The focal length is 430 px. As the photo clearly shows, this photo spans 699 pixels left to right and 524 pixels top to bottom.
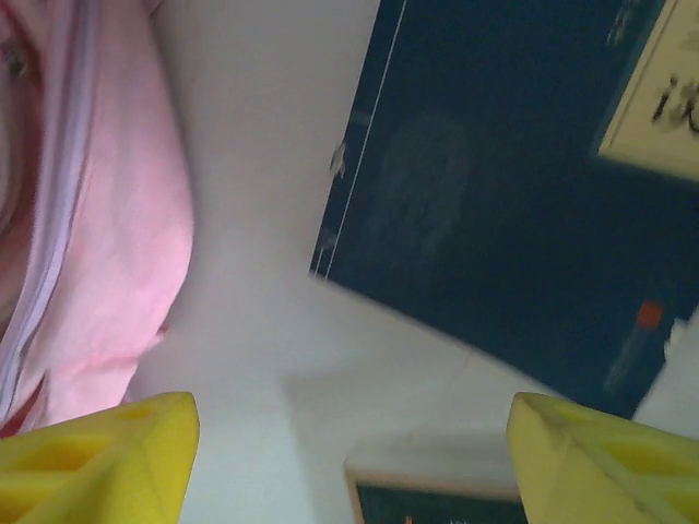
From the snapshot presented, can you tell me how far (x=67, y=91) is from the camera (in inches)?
5.84

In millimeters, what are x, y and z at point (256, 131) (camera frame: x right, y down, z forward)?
(-41, -58, 194)

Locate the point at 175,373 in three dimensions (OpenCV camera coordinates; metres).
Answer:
(-0.097, 0.065, 0.243)

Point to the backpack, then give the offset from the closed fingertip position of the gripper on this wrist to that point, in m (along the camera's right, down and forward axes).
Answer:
(99, 209), offset (-0.097, -0.054, 0.070)

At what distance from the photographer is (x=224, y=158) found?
0.203m

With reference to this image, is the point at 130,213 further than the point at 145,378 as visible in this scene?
No

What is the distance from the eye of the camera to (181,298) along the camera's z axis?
9.07 inches

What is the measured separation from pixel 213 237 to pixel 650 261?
0.596ft

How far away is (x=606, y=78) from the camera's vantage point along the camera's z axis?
0.131 meters

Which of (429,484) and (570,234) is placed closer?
(570,234)

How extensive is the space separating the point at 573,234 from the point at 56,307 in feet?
0.660

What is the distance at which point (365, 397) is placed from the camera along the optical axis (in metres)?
0.200

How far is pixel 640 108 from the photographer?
128 mm

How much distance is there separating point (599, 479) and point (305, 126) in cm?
16.2

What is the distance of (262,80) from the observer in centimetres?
18.8

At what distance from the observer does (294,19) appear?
177mm

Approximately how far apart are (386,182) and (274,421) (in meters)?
0.138

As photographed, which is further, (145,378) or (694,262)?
(145,378)
